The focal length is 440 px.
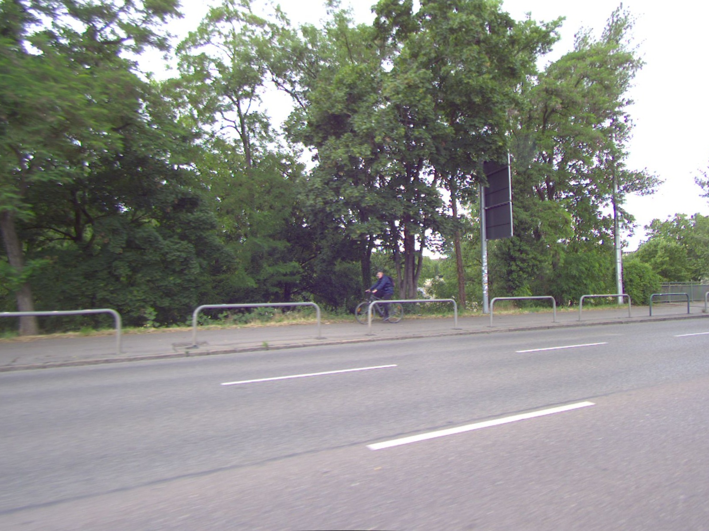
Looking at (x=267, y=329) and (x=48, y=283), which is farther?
(x=48, y=283)

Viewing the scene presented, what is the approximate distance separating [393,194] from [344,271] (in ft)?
61.7

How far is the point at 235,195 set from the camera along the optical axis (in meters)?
18.8

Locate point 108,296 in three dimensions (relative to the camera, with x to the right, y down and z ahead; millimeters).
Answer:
(-7811, 962, 13768)

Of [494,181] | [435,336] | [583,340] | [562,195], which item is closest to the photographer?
[583,340]

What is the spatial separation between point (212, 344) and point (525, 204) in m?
17.0

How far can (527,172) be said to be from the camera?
24877mm

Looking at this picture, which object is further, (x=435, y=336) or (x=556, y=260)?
(x=556, y=260)

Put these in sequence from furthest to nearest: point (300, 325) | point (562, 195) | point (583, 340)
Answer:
point (562, 195) > point (300, 325) > point (583, 340)

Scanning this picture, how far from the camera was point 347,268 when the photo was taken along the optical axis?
3486 centimetres

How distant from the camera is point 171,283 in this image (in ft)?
48.9

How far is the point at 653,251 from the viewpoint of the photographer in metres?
57.6

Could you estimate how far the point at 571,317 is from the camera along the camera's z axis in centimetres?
1512

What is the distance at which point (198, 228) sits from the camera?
620 inches

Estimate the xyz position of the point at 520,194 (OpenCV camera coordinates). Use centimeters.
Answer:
(803, -332, 2130)

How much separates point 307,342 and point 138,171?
11.5 m

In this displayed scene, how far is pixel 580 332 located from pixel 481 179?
679 centimetres

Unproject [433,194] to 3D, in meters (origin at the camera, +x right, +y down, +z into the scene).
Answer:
(2.63, -2.28, 14.72)

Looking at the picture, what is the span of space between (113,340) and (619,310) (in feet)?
58.9

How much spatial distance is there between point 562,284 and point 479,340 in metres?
15.2

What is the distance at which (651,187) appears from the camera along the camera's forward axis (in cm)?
2845

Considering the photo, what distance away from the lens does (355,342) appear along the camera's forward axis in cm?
1021
